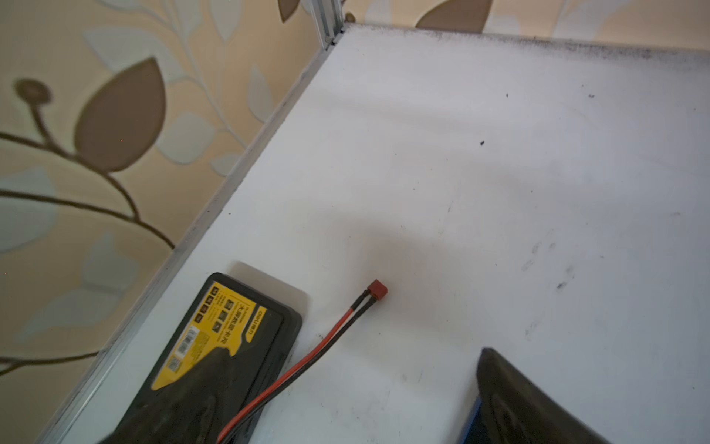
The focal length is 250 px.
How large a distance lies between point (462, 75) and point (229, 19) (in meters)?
0.26

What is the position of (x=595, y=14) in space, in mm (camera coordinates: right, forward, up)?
(277, 284, 223)

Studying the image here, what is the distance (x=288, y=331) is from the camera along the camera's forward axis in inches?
7.25

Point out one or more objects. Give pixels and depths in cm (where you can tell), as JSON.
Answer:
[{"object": "red-tipped wire", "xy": [379, 286]}, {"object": "black-and-yellow bit case", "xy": [215, 338], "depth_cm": 18.6}]

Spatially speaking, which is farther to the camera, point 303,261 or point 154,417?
point 303,261

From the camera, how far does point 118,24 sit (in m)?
0.19

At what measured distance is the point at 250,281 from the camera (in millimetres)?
229

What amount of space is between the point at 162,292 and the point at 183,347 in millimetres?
90

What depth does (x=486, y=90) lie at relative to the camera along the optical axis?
0.28 metres

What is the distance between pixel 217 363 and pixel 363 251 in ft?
0.49

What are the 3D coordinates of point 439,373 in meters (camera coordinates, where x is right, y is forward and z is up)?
(0.061, 0.175, -0.100)

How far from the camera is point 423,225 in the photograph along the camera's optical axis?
223mm

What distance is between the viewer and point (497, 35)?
31.4 cm

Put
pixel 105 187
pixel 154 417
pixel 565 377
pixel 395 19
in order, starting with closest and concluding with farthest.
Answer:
pixel 154 417, pixel 565 377, pixel 105 187, pixel 395 19

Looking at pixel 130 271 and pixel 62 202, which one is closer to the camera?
pixel 62 202

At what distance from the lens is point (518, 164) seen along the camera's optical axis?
23.2 centimetres

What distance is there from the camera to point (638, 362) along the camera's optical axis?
0.16m

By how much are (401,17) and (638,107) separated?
0.30 m
